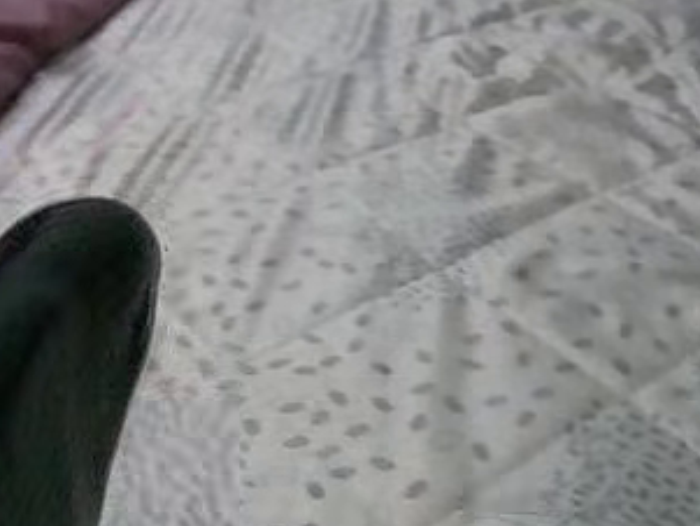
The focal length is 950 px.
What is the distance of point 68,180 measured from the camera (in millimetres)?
455

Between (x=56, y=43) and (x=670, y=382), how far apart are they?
407mm

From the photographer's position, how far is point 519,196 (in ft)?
1.429

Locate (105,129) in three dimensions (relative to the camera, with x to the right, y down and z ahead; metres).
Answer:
(-0.128, -0.070, 0.496)

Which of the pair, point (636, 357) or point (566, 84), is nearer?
point (636, 357)

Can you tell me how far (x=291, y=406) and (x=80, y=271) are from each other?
0.249 meters

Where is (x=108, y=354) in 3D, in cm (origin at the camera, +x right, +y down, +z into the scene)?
(-2.3, 0.9, 9.1)

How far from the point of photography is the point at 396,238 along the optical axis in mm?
410

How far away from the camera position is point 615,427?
1.039 ft

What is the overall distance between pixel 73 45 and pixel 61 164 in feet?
0.490

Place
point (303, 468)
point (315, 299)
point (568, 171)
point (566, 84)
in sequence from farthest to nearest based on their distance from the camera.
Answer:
point (566, 84)
point (568, 171)
point (315, 299)
point (303, 468)

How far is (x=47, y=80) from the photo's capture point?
546 mm

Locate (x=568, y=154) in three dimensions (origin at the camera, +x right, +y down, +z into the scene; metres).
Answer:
(0.110, -0.055, 0.468)

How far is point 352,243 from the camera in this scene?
0.407 meters

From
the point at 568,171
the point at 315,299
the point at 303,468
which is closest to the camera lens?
the point at 303,468

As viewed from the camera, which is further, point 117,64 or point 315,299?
point 117,64

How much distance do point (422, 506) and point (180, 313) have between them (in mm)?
130

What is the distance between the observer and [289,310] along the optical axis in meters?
0.371

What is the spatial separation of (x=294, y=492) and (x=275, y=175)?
193mm

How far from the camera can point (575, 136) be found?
0.484m

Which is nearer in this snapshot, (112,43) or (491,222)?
(491,222)

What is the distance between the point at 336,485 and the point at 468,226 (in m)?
0.154

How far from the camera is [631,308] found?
36.8 cm
